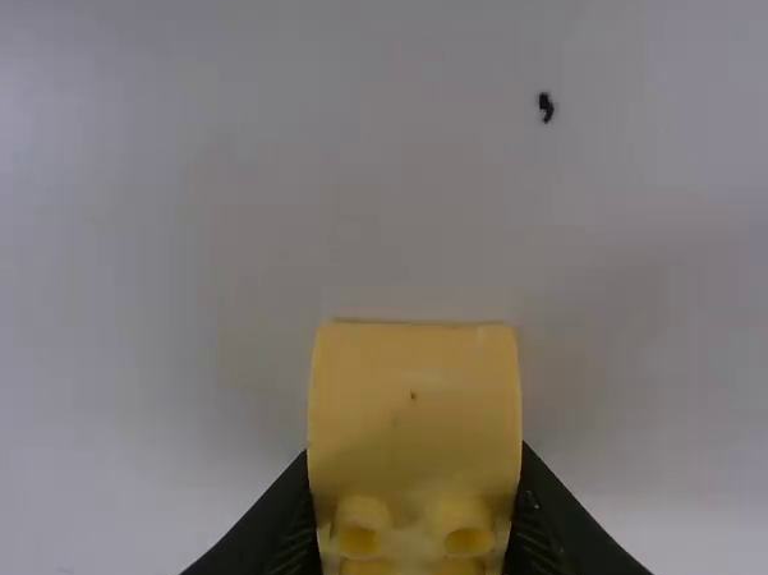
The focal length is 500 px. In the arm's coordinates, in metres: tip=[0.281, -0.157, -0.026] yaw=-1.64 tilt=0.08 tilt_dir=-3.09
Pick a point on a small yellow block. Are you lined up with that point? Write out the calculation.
Small yellow block: pixel (414, 408)
Going straight down, the gripper lands at: (414, 472)
Gap right in the picture: about -0.001 m
Gap up in the picture: about 0.025 m
Picture right, in the arm's axes = (cos(yaw), sin(yaw)) = (cos(-1.64), sin(-1.64)) = (-0.069, -0.998)
Picture up, in the arm's axes = (-sin(yaw), cos(yaw)) = (0.998, -0.069)
Move = gap right * picture right + gap up * picture up = -0.001 * (-0.069, -0.998) + 0.025 * (0.998, -0.069) = (0.025, -0.001) m
Goal = tip + move = (0.281, -0.157) + (0.025, -0.001) = (0.306, -0.158) m
Length of the move = sqrt(0.025^2 + (-0.001)^2) = 0.025 m
Lined up (within 0.02 m)? 0.025 >= 0.02, so no
